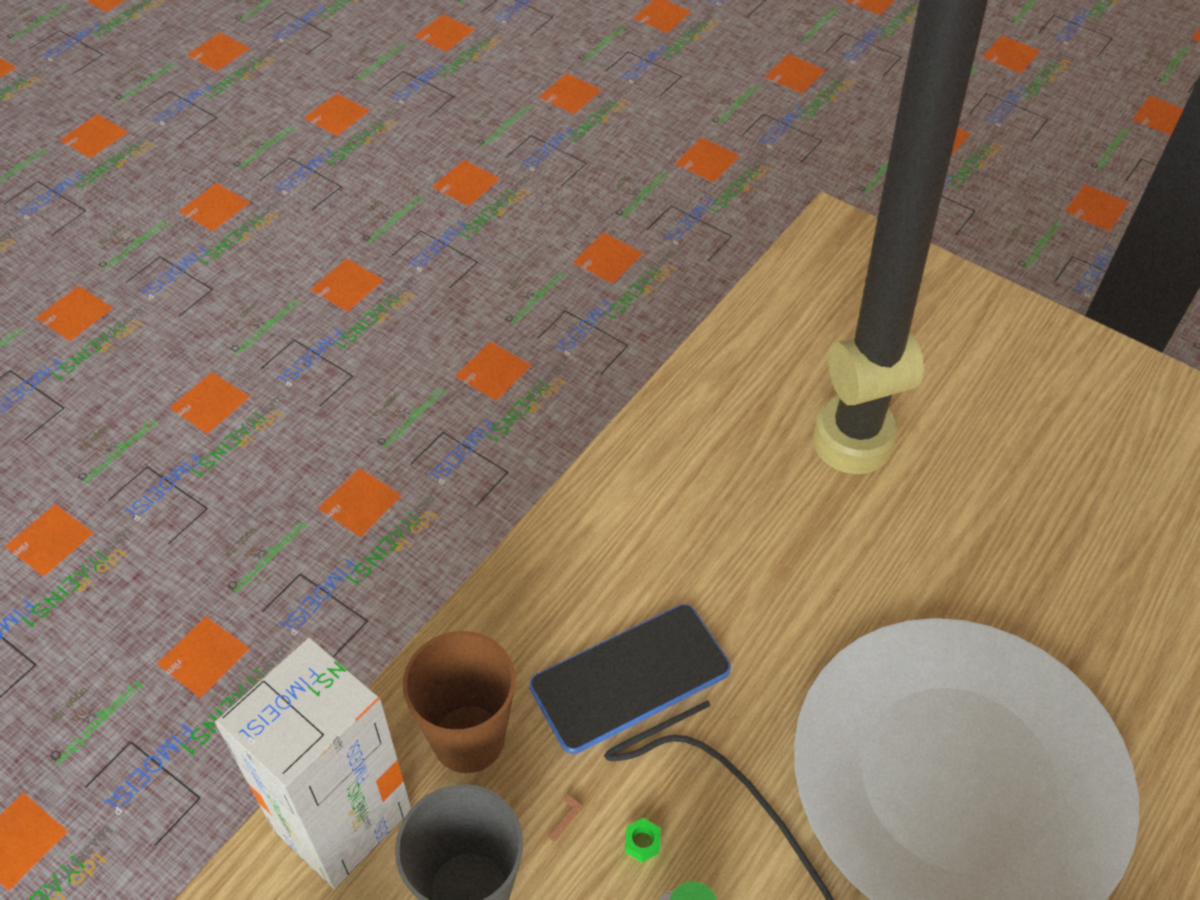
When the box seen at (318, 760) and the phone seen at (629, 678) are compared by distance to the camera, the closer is the box.
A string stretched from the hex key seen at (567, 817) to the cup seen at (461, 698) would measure 4.9 inches.
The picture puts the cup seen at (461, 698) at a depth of 39.7 inches.
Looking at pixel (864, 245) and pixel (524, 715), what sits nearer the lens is pixel (524, 715).
